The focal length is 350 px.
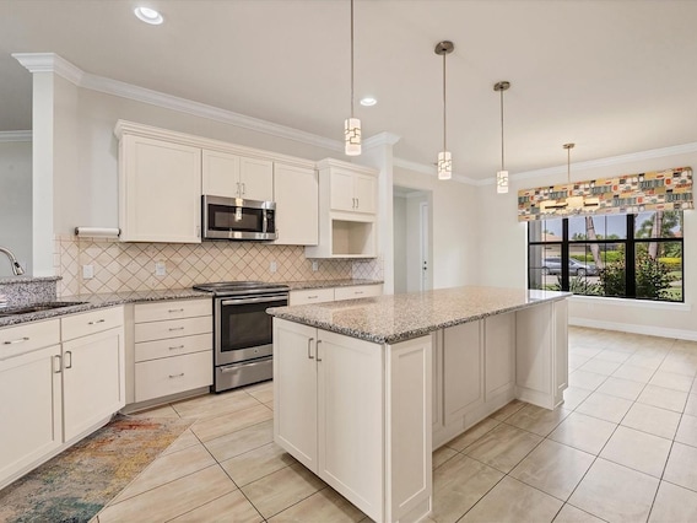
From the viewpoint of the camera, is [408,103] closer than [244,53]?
No

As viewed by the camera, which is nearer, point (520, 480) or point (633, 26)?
point (520, 480)

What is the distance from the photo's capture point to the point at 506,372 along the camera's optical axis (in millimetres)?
2820

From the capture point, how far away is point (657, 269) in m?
5.07

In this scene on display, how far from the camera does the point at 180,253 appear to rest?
3364 mm

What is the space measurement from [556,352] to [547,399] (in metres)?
0.38

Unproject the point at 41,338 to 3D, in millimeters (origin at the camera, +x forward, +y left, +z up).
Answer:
(1963, 1733, -432)

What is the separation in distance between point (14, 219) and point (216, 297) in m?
3.03

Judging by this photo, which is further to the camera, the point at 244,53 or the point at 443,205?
the point at 443,205

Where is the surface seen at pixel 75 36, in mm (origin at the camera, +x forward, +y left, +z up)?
(2379, 1867, 1541)

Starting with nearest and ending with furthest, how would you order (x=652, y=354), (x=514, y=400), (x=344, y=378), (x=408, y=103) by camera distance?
(x=344, y=378), (x=514, y=400), (x=408, y=103), (x=652, y=354)

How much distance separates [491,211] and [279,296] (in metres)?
4.97

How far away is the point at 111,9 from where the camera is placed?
2.13 m

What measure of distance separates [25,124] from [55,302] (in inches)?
106

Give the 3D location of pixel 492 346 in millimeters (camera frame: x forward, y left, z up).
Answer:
(2630, -1102, -651)

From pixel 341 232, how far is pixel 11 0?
3426 mm

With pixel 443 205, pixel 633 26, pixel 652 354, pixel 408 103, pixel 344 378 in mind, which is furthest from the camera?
pixel 443 205

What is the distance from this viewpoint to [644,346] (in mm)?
4444

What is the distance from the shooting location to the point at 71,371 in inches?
84.3

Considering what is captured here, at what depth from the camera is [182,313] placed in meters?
2.89

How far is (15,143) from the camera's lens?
4.10 metres

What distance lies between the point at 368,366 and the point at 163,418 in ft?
6.65

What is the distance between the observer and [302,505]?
5.55ft
